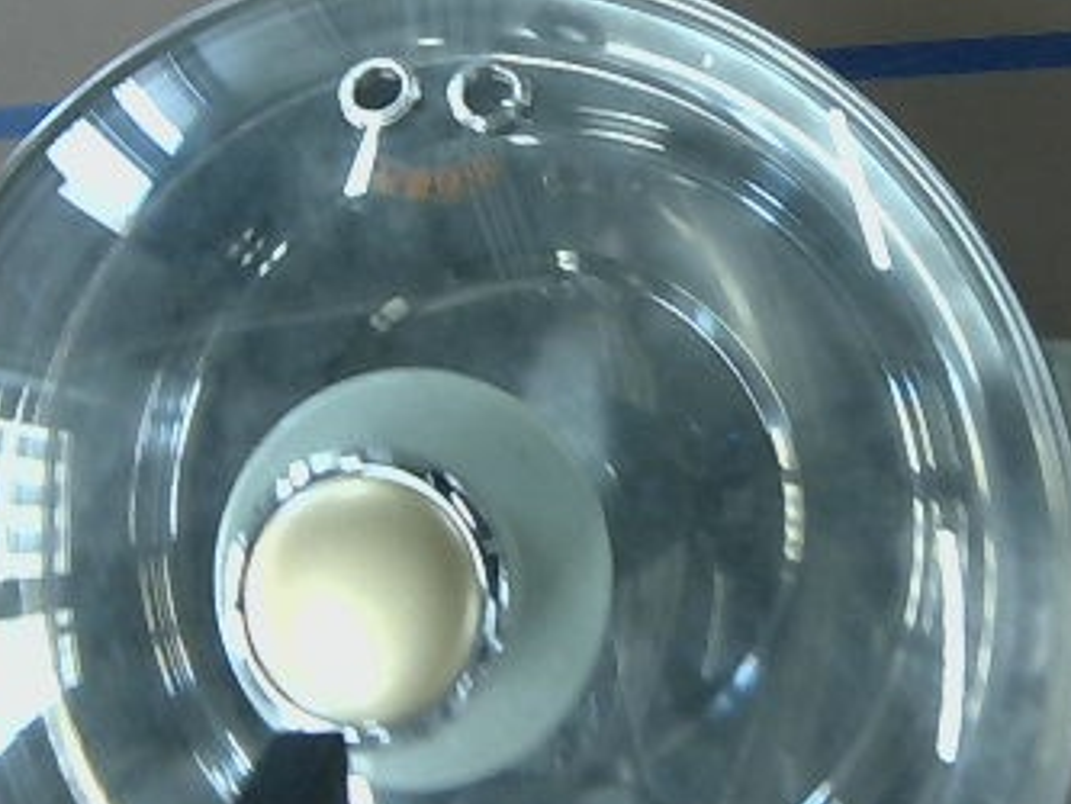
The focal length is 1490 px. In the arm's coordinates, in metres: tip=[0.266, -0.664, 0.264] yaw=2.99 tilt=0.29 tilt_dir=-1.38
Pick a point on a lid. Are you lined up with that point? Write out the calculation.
Lid: at (734, 635)
Where the gripper would land: (822, 597)
Offset right in the image ≈ -0.022 m
Offset up in the image ≈ -0.009 m
Image right, in the arm's axes = (cos(yaw), sin(yaw)) = (cos(2.99), sin(2.99)) = (-0.989, 0.151)
Image up, in the arm's axes = (-sin(yaw), cos(yaw)) = (-0.151, -0.989)
Move = offset right × image right + offset up × image up = -0.022 × (-0.989, 0.151) + (-0.009) × (-0.151, -0.989) = (0.023, 0.006) m
Target = tip + move = (0.266, -0.664) + (0.023, 0.006) = (0.289, -0.658) m
Distance to move = √(0.023² + 0.006²) = 0.024 m
Lined up (within 0.02 m)? 0.024 ≥ 0.02, so no
